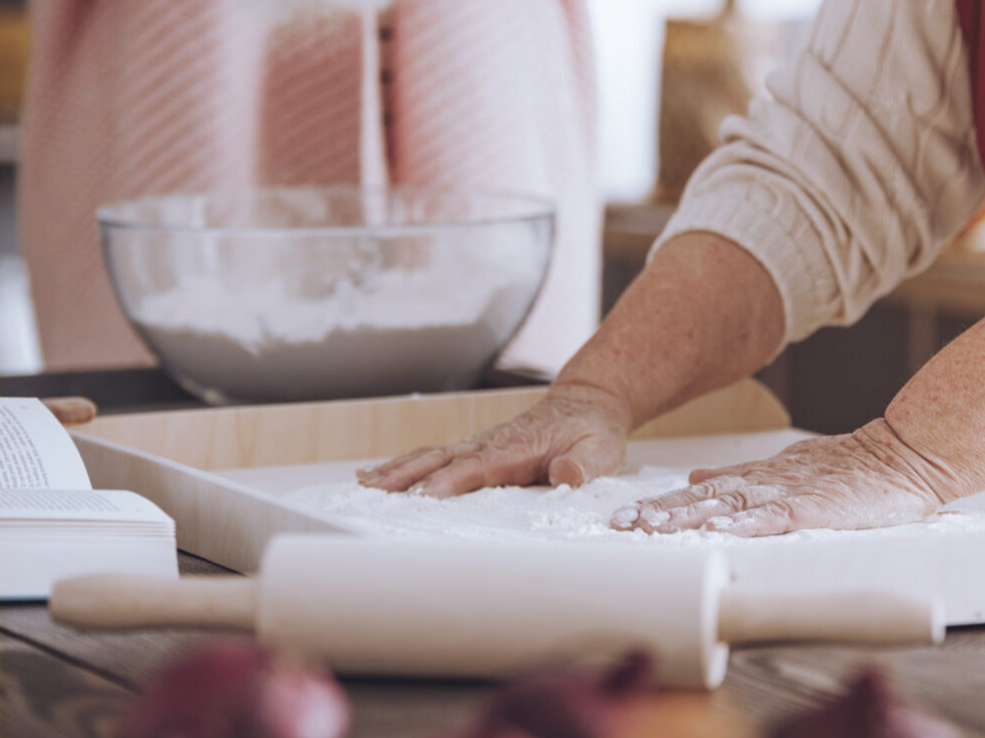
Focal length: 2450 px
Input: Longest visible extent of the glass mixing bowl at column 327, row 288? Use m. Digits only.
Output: 0.297
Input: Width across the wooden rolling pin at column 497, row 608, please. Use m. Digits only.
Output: 0.052
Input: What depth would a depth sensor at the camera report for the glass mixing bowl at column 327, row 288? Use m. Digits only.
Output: 1.696
